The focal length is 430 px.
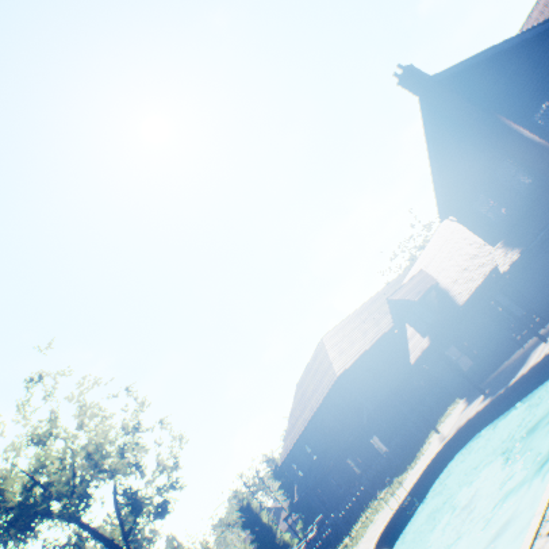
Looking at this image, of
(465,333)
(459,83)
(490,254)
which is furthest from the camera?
(465,333)

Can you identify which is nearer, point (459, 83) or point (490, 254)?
point (459, 83)

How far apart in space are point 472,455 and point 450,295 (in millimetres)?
8232

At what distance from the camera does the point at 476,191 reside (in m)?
20.2

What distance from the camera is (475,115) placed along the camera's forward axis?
17957 mm

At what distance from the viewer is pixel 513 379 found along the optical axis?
17951mm

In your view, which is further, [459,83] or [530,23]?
[530,23]

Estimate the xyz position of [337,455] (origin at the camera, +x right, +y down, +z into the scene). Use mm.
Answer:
(5415, 14513, 37851)

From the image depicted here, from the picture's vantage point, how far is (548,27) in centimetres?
1471

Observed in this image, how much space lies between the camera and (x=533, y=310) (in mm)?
20835

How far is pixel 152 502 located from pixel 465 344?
24394 millimetres

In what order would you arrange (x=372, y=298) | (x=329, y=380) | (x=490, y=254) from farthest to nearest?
(x=372, y=298) > (x=329, y=380) > (x=490, y=254)

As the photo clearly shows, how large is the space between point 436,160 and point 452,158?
0.76 meters

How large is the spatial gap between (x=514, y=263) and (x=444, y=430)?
10241 millimetres

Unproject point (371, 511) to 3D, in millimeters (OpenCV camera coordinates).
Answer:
(5457, 12727, 25474)

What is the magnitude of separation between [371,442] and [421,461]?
1327cm

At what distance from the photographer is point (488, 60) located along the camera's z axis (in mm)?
17023

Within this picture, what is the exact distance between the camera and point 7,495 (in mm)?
30007

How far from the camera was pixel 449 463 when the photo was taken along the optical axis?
69.1ft

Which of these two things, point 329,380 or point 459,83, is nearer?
point 459,83

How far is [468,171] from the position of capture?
65.5ft

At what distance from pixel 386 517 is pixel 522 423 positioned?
23.7ft

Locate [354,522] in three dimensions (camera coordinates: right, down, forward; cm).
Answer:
(468, 1362, 2620)
